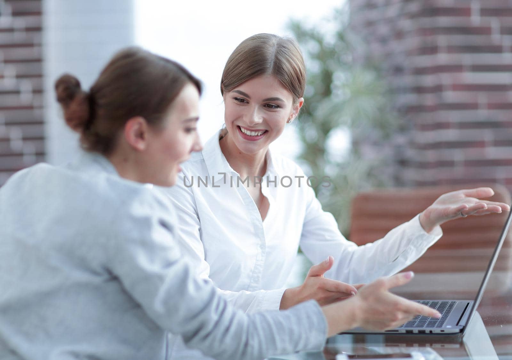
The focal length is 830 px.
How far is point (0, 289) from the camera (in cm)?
110.7
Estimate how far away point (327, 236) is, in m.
1.728
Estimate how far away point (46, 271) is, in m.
1.086
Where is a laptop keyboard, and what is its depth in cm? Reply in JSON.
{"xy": [432, 320], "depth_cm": 138.4}
